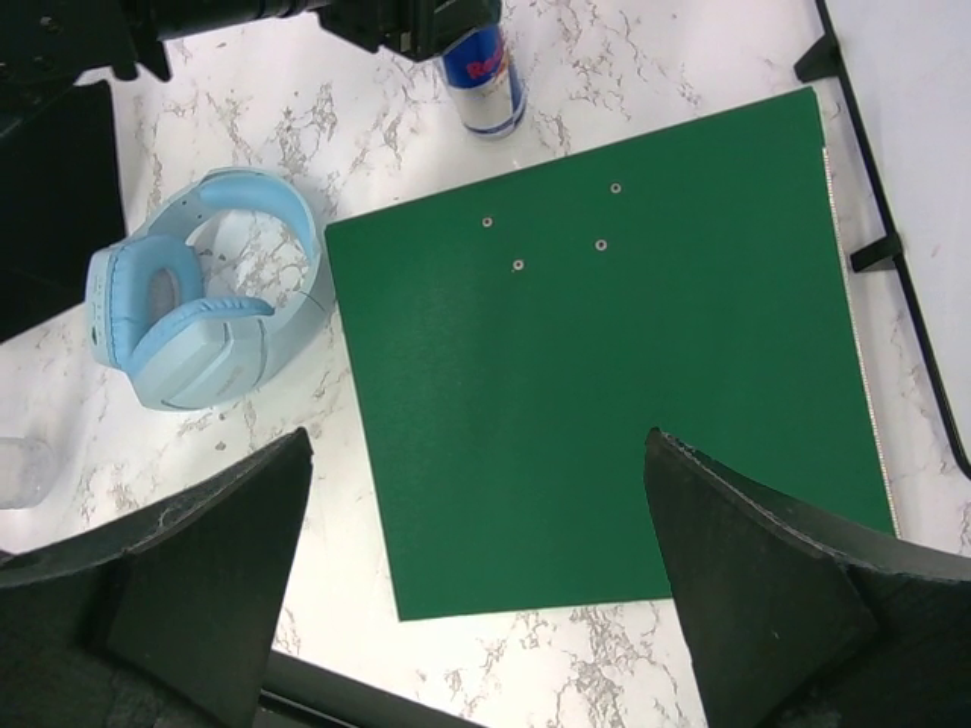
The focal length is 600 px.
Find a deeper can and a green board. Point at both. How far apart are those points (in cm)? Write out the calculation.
Deeper can: at (477, 67), depth ≈ 39.9 cm
Green board: at (521, 352), depth ≈ 38.3 cm
Gap in the image plane ≈ 19.5 cm
Depth gap = 39.9 - 38.3 = 1.6 cm
Distance = √(gap in the image plane² + depth gap²) = √(19.5² + 1.6²) = 19.6 cm
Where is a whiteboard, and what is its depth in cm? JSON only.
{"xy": [905, 49], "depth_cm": 34.1}
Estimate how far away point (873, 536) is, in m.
0.082
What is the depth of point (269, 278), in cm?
52.1
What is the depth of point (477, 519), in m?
0.397
